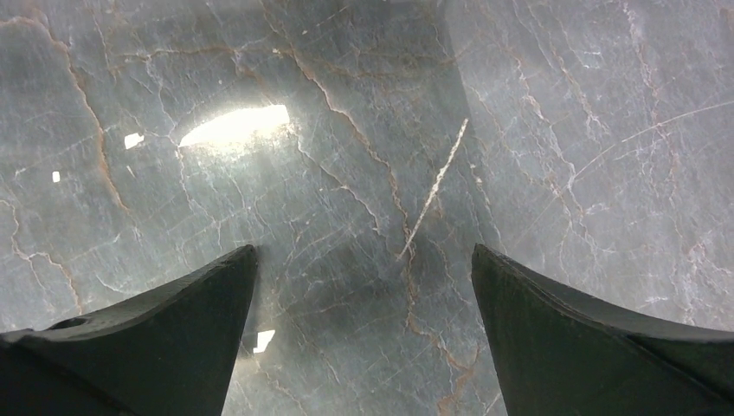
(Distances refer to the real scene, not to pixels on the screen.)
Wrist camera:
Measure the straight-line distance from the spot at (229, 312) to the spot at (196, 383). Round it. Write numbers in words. three centimetres
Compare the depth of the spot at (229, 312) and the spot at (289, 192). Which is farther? the spot at (289, 192)
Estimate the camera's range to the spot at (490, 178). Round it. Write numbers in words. seventeen centimetres
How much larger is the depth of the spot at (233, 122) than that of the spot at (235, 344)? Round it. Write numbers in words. three centimetres
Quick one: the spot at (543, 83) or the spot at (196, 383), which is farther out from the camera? the spot at (543, 83)
